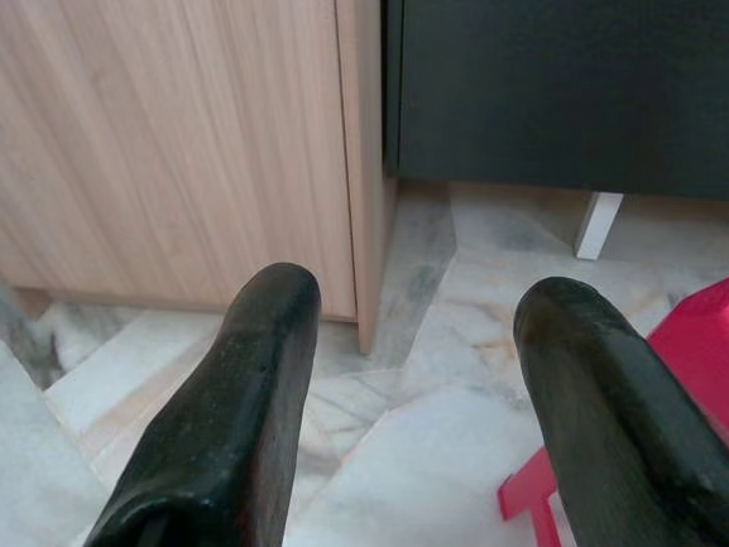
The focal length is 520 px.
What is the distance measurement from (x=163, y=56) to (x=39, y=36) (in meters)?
0.118

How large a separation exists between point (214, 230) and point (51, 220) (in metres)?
0.227

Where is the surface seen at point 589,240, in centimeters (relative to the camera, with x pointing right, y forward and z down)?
(40.0, 89.3, -5.8)

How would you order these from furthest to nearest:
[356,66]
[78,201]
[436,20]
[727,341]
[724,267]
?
1. [724,267]
2. [78,201]
3. [436,20]
4. [356,66]
5. [727,341]

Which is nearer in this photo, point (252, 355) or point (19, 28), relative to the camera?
point (252, 355)

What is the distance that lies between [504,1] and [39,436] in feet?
2.696

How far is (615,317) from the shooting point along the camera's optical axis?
0.082 meters

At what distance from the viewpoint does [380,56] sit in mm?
619

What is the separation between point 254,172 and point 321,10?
0.642 ft

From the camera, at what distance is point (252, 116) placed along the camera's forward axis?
1.688ft

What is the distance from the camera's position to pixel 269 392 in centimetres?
6.5

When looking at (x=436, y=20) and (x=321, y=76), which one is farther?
(x=436, y=20)

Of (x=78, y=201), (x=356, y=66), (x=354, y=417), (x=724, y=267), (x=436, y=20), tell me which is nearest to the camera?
(x=356, y=66)

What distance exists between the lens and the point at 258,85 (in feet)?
1.600

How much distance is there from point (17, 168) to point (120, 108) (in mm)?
191

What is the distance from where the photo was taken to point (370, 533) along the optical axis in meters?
0.611

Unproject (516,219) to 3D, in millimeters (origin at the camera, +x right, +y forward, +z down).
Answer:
(302, 1010, -108)

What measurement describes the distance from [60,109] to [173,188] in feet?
0.444

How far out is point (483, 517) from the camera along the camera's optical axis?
617 mm

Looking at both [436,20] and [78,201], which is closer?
[436,20]

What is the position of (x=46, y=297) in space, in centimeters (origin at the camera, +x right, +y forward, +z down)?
(-53.4, 86.6, 4.1)

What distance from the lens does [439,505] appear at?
63.0 centimetres

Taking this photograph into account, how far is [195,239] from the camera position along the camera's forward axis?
0.661 m
